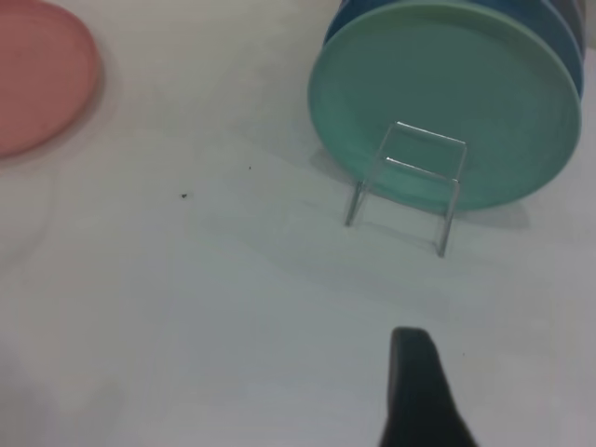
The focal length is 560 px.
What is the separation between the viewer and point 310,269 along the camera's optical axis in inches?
19.20

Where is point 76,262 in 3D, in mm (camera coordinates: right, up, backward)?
(-184, -29, -486)

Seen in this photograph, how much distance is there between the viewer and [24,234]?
1.635 ft

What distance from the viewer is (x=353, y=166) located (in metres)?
0.51

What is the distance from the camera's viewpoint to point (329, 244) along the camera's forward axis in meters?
0.50

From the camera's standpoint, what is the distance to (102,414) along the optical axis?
0.43 meters

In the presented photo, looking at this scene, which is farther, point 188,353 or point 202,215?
point 202,215

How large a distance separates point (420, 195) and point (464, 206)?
0.04 metres

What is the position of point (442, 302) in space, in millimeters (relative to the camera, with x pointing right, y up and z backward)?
(125, -62, -476)

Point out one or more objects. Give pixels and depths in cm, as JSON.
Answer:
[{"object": "rack", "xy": [447, 229], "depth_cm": 50.6}]

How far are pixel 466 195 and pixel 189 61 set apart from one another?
0.32m

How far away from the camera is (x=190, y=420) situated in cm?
42.5

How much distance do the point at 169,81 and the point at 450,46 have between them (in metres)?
0.31

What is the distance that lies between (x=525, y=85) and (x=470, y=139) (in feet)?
0.23

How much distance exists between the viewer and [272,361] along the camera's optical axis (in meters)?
0.45

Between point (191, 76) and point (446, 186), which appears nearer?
point (446, 186)

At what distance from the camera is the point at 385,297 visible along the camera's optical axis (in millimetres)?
477

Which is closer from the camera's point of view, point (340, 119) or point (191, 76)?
point (340, 119)
